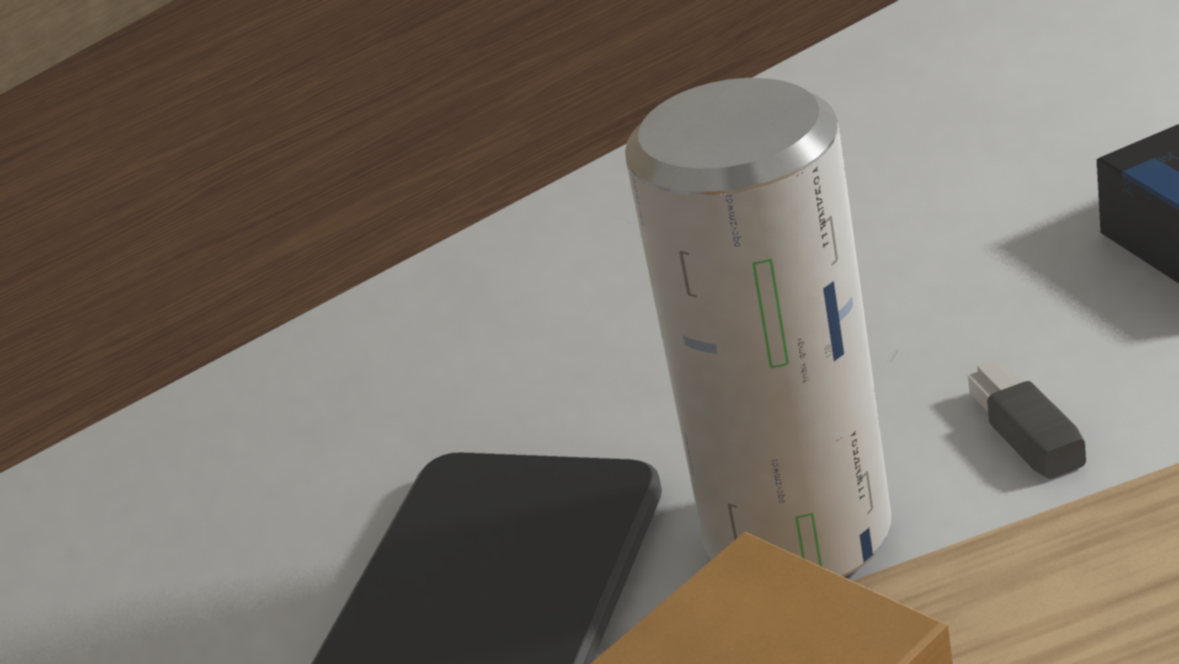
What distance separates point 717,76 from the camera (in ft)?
8.587

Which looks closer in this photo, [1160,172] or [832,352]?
[832,352]

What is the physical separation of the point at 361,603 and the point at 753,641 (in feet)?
0.482

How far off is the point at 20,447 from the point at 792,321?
183.3cm

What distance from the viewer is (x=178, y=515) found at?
0.635 metres

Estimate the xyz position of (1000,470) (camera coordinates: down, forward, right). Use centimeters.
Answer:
(4.0, 57.8, 11.8)

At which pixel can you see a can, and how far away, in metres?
(763, 318), 0.495 metres

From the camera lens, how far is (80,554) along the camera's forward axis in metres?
0.628

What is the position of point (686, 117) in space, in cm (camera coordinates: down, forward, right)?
(-5.3, 50.1, 2.4)

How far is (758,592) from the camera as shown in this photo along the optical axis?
474 millimetres

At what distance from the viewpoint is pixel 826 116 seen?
491 mm

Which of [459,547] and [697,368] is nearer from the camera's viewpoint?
[697,368]

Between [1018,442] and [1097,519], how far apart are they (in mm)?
36

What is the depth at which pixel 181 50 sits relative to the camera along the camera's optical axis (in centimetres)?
301.6

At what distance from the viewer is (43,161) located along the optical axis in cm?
278.8

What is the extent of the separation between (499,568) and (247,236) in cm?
197.9

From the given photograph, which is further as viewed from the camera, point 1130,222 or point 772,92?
point 1130,222

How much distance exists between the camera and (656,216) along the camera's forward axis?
49.1cm
